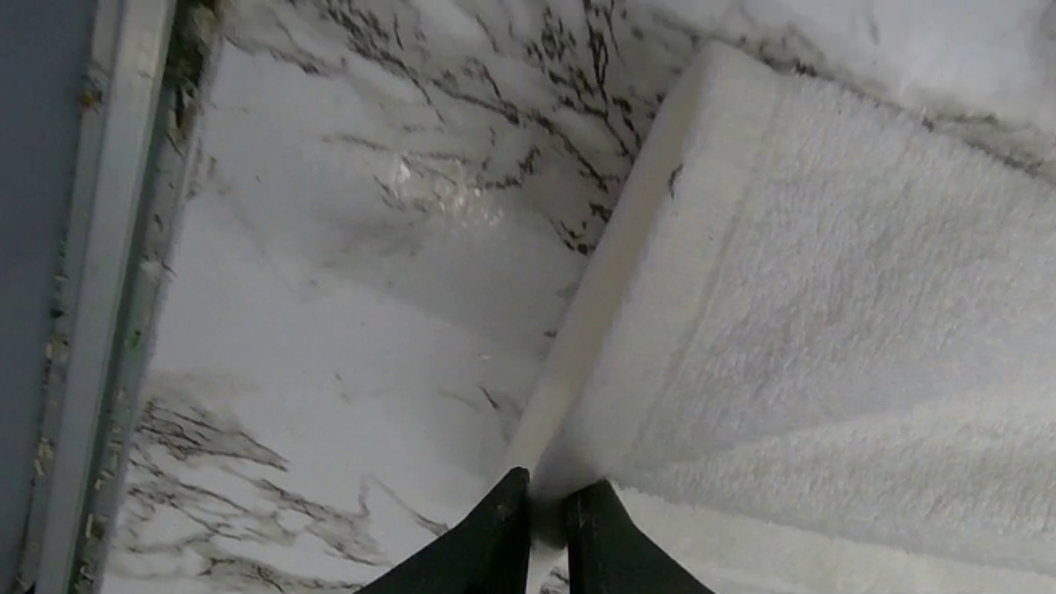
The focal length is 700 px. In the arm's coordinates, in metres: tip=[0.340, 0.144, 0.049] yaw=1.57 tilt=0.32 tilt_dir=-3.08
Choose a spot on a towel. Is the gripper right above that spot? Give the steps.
Towel: pixel (897, 379)
Going straight down, the gripper lands at: (553, 436)
Offset right in the image ≈ 0.085 m
Offset up in the image ≈ 0.007 m
Image right, in the arm's axes = (cos(yaw), sin(yaw)) = (cos(1.57), sin(1.57)) = (0.001, 1.000)
Image up, in the arm's axes = (-sin(yaw), cos(yaw)) = (-1.000, 0.001)
Move = offset right * image right + offset up * image up = 0.085 * (0.001, 1.000) + 0.007 * (-1.000, 0.001) = (-0.007, 0.085) m
Goal = tip + move = (0.340, 0.144) + (-0.007, 0.085) = (0.333, 0.229) m
Length of the move = sqrt((-0.007)^2 + 0.085^2) = 0.085 m
Lined up (within 0.02 m)? 0.085 >= 0.02, so no
